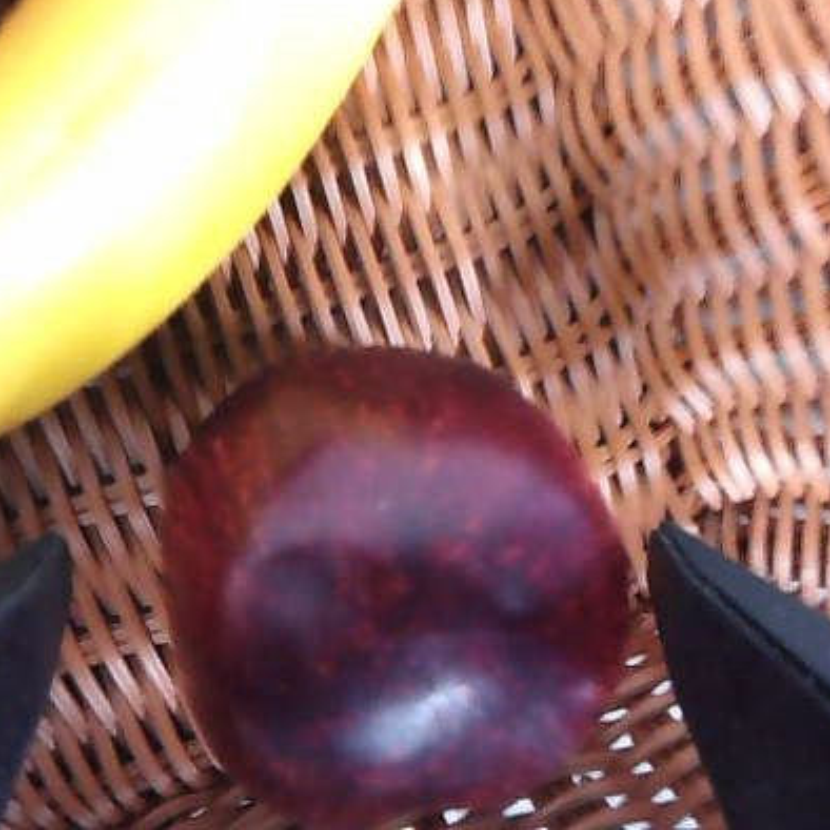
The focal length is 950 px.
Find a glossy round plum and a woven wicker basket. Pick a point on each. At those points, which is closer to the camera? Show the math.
Glossy round plum: at (394, 584), depth: about 10.5 cm
Woven wicker basket: at (769, 241), depth: about 14.2 cm
Compare the depths: 10.5 < 14.2
Closer: glossy round plum
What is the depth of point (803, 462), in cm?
15.0
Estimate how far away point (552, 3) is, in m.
0.16
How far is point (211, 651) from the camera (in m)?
0.11
